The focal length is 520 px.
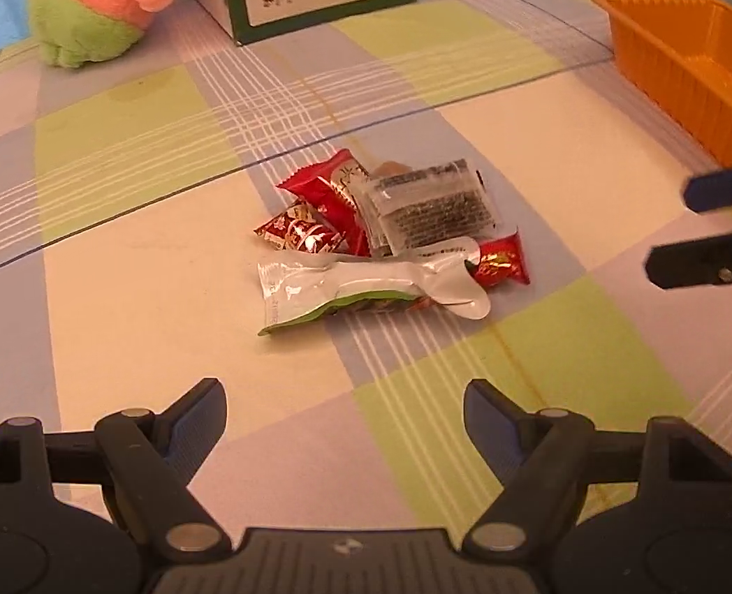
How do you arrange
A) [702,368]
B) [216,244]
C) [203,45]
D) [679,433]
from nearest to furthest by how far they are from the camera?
[679,433] < [702,368] < [216,244] < [203,45]

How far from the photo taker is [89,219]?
0.312m

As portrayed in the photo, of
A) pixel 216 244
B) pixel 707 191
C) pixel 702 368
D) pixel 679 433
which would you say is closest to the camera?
pixel 679 433

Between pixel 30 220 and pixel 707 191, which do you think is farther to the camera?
pixel 30 220

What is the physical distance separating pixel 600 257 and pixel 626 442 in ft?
0.732

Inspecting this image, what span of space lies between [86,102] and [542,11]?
1.566ft

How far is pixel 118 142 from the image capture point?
14.16 inches

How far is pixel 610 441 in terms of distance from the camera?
9.2cm

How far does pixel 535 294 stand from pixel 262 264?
0.492ft

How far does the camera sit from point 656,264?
0.639ft

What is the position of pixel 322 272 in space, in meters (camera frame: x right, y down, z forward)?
(-0.022, -0.012, 0.261)

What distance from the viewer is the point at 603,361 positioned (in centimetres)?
24.9

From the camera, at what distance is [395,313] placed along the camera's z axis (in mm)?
270

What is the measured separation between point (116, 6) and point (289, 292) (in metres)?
0.351

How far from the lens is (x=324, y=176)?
0.921ft

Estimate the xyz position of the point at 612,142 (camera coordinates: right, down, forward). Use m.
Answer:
(0.189, -0.115, 0.354)

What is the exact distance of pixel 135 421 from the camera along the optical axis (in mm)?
95

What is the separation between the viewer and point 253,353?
256mm

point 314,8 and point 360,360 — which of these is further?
point 314,8

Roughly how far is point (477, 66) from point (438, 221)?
0.219 m

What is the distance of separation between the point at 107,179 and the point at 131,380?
16.7 cm

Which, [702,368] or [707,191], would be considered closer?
[707,191]

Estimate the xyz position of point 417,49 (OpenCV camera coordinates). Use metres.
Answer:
(0.047, -0.219, 0.428)
